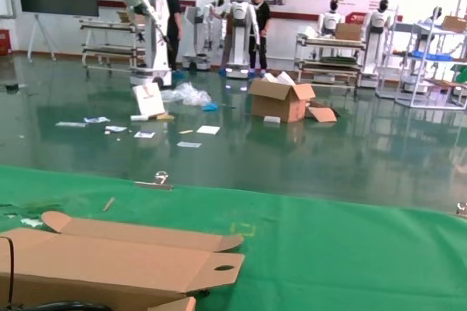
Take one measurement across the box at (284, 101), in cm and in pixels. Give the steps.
Actual size ~ 54.3 cm
Endpoints: (253, 99), (305, 104)
Size in pixels = sqrt((305 - 253)**2 + (104 - 99)**2) = 52 px
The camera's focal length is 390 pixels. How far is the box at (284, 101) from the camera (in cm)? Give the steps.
Depth = focal length * actual size / size in pixels = 390 * 54.3 / 52 = 407.2 cm
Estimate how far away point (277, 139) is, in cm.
359.5
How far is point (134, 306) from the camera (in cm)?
39.6
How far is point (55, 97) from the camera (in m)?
4.177
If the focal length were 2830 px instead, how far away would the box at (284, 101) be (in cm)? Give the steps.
Depth = focal length * actual size / size in pixels = 2830 * 54.3 / 52 = 2955.2 cm
